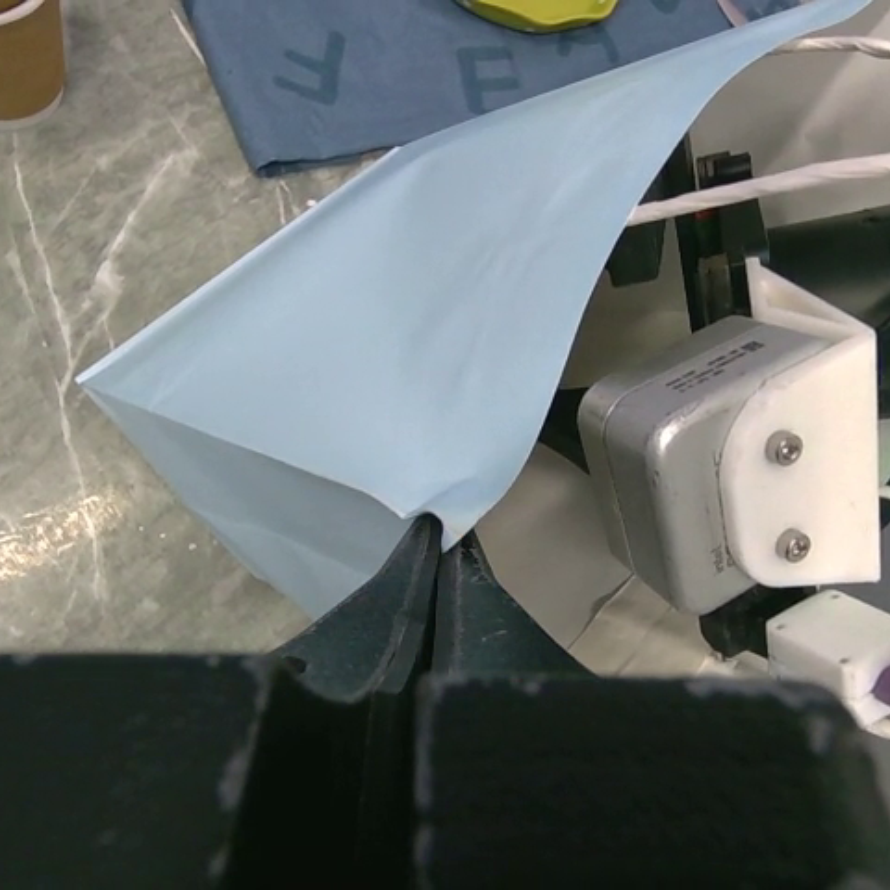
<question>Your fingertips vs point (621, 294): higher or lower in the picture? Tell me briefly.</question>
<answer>The fingertips are lower in the picture.</answer>
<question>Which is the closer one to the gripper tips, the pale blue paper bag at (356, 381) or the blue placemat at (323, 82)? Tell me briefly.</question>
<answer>Looks like the pale blue paper bag.</answer>
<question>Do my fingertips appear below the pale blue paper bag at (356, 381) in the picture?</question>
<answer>Yes.</answer>
